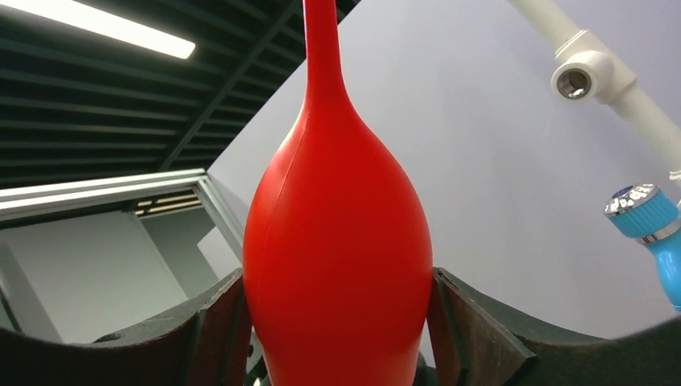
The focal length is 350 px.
Q1. If I drew a straight line from the spot at x=578, y=264 to the spot at x=85, y=279, how long would it be?
Options: 11.2 feet | 7.3 feet
A1. 11.2 feet

Q2. If I drew a straight line from the spot at x=353, y=169 to the spot at x=162, y=292, how long would it be?
Options: 19.6 feet | 11.7 feet | 32.8 feet | 54.8 feet
A2. 11.7 feet

Q3. If I drew a straight line from the spot at x=590, y=255 to the spot at x=51, y=28, how long would it be?
Options: 7.7 feet | 14.5 feet | 4.1 feet | 27.3 feet
A3. 7.7 feet

Q4. Estimate the camera's range to the spot at x=578, y=264.
Options: 1.6 feet | 3.2 feet
A4. 1.6 feet

